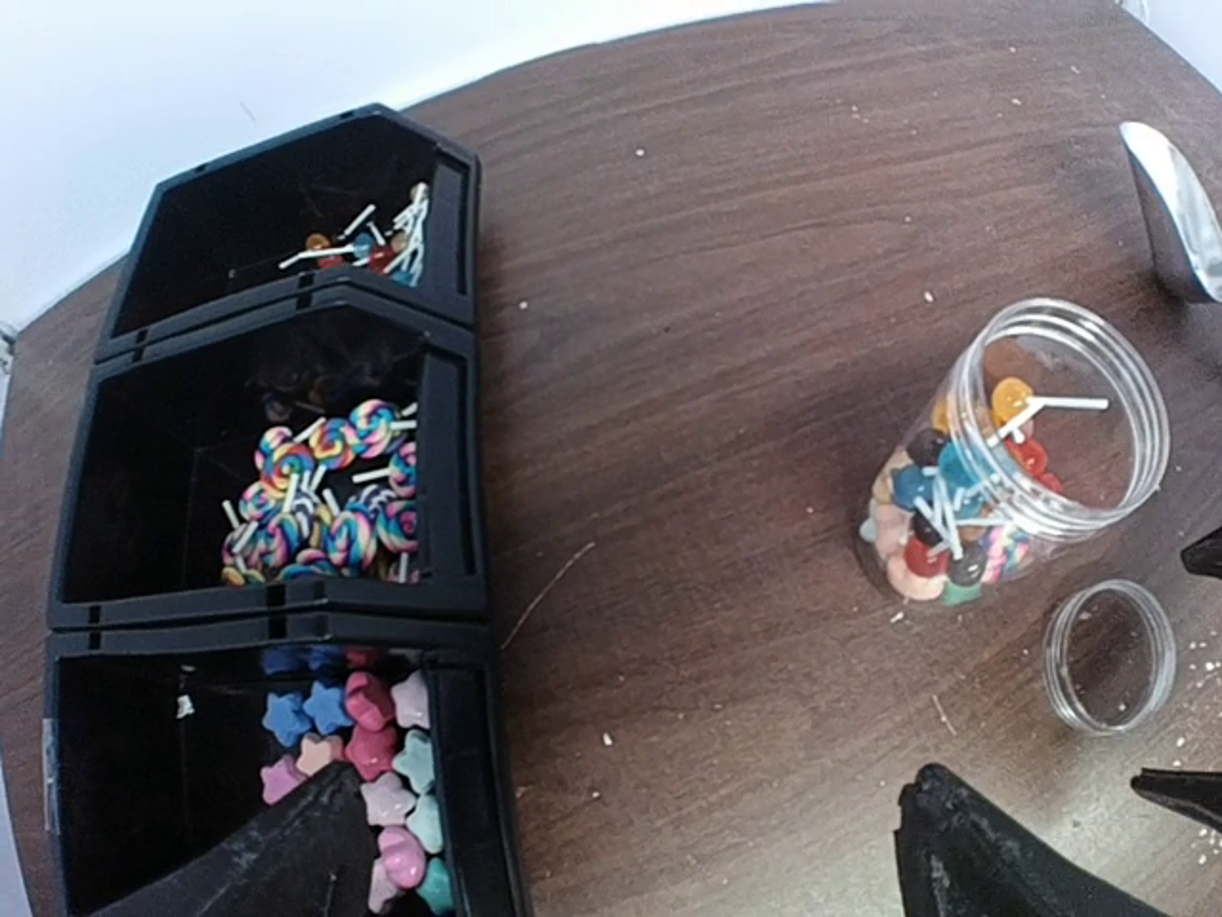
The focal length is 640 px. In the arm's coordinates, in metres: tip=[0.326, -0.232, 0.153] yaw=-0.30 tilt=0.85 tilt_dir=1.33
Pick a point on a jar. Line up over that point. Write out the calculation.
Jar: at (1075, 449)
Spot straight below the gripper: (660, 776)
Offset right in the picture ≈ 0.200 m
Offset up in the picture ≈ 0.128 m
Picture right, in the arm's axes = (cos(yaw), sin(yaw)) = (cos(-0.30), sin(-0.30)) = (0.955, -0.296)
Picture up, in the arm's axes = (-sin(yaw), cos(yaw)) = (0.296, 0.955)
Move = offset right × picture right + offset up × picture up = 0.200 × (0.955, -0.296) + 0.128 × (0.296, 0.955) = (0.229, 0.063) m
Target = tip + move = (0.326, -0.232) + (0.229, 0.063) = (0.555, -0.169) m
Length of the move = √(0.229² + 0.063²) = 0.238 m
Lined up before the move (within 0.02 m)? 0.238 ≥ 0.02, so no
